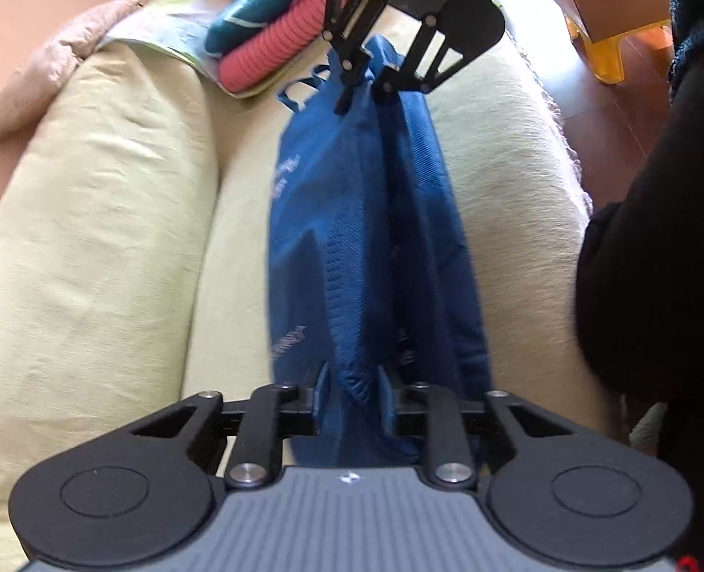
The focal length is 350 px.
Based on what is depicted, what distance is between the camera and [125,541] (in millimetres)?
36

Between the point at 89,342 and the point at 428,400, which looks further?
the point at 89,342

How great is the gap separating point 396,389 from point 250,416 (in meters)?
0.05

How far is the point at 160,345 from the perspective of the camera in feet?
1.82

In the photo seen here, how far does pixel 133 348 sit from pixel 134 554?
0.60m

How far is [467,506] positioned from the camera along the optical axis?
0.161 ft

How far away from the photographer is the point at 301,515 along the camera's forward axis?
0.05m

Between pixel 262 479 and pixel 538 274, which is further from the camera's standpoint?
pixel 538 274

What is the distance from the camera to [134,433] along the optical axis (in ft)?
0.23

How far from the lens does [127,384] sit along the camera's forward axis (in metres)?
0.49

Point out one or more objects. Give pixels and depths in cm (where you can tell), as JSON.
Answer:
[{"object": "pale green back cushion", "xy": [94, 217]}, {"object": "cream sofa seat", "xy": [502, 194], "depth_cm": 22.7}, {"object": "brown pillow", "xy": [47, 76]}, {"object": "blue shopping bag", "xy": [352, 217]}]

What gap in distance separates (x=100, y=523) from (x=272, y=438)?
4.4 cm

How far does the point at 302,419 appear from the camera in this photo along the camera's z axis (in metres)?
0.10

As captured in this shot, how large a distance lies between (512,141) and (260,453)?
10.41 inches

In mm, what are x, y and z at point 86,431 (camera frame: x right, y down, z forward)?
(-438, 235, 418)

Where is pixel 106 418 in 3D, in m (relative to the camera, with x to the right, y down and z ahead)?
(-0.410, 0.216, 0.450)

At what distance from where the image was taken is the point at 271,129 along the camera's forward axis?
1.929 ft

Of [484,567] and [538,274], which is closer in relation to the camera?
[484,567]
